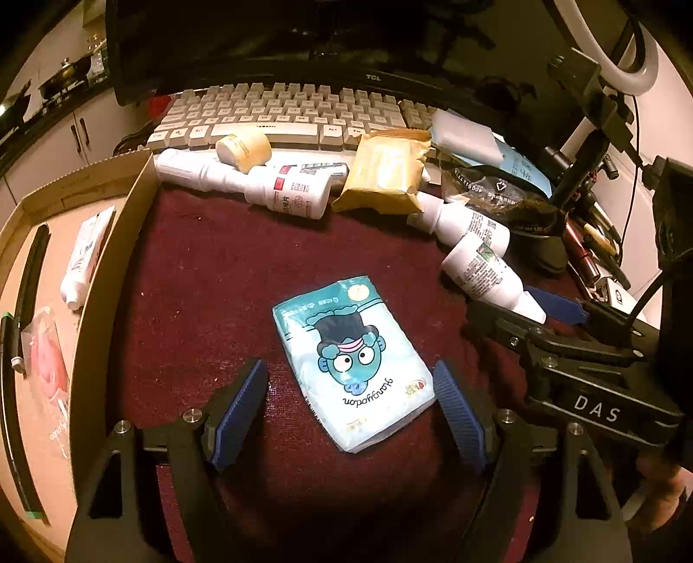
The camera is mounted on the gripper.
Estimate how far from the lens point (545, 374) is. I need it in inches.
about 2.9 inches
Find the distance between point (503, 110) and the camera. I need it in inches.
about 10.7 inches
Assess if point (266, 495) is at a larger distance from the camera than point (240, 158).
no
So how far away from us is point (293, 380) in this picture (inches)?
about 4.8 inches
